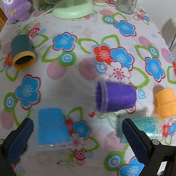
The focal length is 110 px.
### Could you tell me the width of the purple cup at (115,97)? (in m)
0.056 m

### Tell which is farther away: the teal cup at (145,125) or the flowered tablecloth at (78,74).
the flowered tablecloth

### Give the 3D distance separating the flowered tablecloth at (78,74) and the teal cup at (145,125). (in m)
0.191 m

